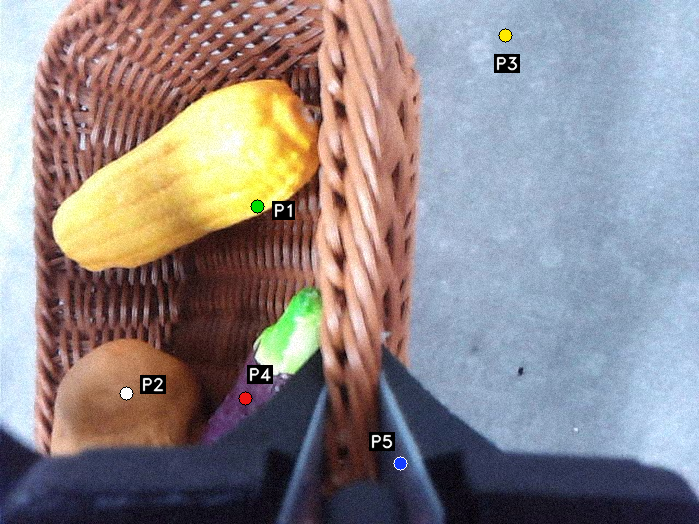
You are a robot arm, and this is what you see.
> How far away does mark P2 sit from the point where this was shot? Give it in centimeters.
18.2
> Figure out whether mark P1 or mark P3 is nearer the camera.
mark P1
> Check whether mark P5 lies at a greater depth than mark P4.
No.
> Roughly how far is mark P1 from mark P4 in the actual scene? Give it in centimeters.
6.4
